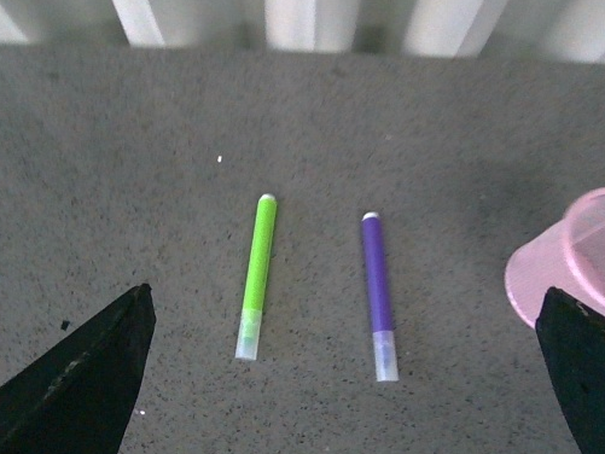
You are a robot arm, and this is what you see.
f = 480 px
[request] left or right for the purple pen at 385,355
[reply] right
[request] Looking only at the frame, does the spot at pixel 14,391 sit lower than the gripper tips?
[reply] yes
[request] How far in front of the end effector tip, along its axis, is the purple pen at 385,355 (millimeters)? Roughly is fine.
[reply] 169
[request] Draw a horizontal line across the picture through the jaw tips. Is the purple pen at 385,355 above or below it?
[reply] below
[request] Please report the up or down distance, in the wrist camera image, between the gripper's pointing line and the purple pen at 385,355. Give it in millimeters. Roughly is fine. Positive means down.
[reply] 199
